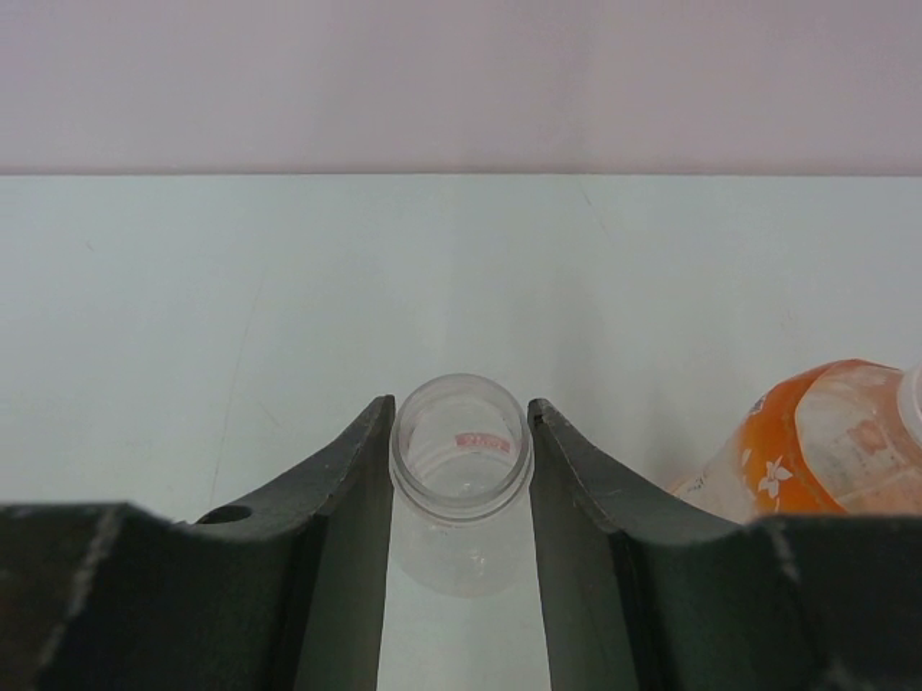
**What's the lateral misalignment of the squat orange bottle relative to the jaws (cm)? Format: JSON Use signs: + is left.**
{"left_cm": -10}

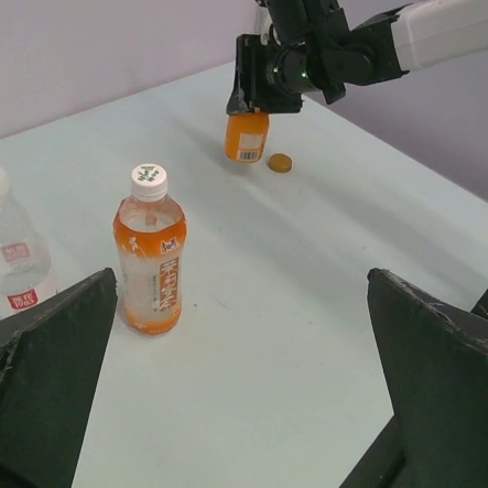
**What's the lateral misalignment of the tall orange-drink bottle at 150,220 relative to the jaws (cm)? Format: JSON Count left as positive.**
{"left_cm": 8}

